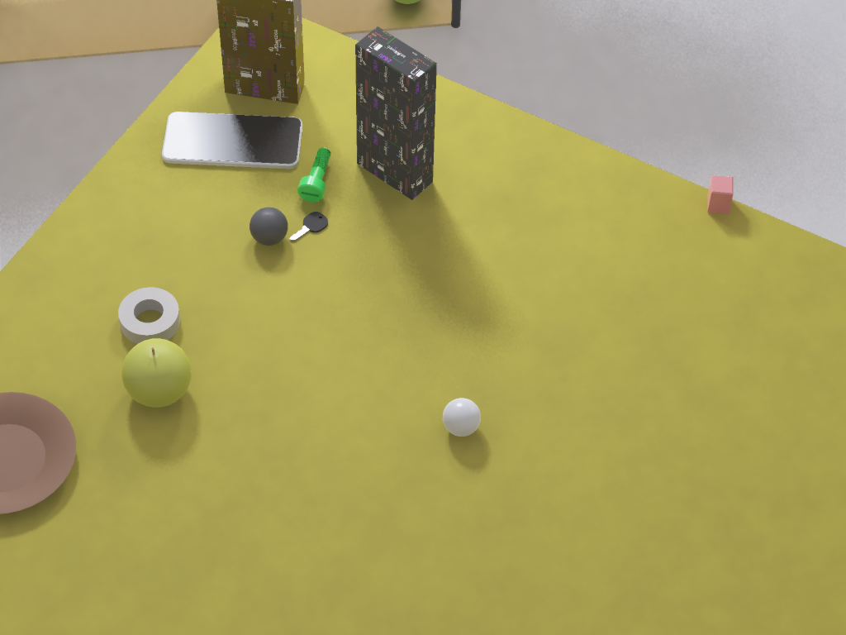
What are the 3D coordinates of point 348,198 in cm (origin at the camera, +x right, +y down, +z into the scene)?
(-8.5, -13.6, 226.1)

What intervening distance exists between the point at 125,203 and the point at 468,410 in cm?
49.1

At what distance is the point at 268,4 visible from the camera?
87.61 inches

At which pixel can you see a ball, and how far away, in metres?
[461,417], 2.038 metres

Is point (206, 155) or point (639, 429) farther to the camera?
point (206, 155)

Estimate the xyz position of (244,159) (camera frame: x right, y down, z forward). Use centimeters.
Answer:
(-20.6, -18.1, 228.2)

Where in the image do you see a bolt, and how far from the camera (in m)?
(314, 182), 2.235 m

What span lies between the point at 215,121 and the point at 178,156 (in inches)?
2.67

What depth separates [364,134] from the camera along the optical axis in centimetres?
224.0

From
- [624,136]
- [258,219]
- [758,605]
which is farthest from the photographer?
[624,136]

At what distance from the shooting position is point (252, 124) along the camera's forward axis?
7.598 ft

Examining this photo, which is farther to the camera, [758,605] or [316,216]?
[316,216]

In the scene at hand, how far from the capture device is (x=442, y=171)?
228.8cm

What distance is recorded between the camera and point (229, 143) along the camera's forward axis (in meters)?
2.30

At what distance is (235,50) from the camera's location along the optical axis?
2.29 m

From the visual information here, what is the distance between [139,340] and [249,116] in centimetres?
34.2

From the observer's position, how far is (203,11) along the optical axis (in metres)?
3.72

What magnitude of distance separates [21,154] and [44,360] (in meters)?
1.46

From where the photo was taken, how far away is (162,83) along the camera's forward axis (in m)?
3.61
